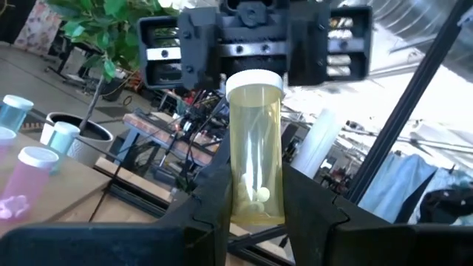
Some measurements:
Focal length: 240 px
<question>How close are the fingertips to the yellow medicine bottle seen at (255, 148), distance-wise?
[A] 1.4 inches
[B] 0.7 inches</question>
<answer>B</answer>
